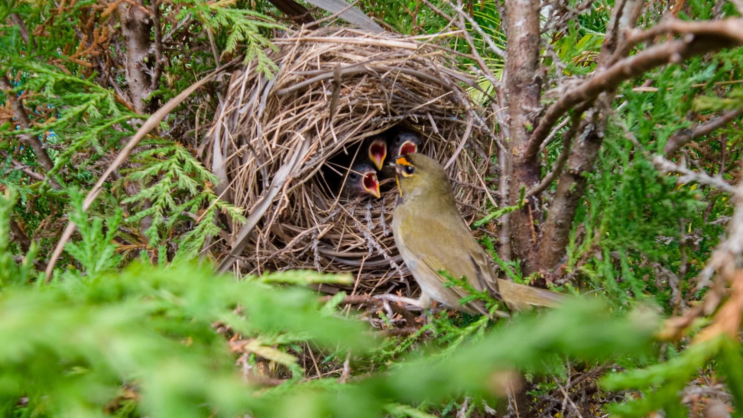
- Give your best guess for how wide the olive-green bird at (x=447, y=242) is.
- 3.5 centimeters wide.
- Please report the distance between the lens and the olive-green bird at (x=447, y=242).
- 26.0 centimeters from the camera.
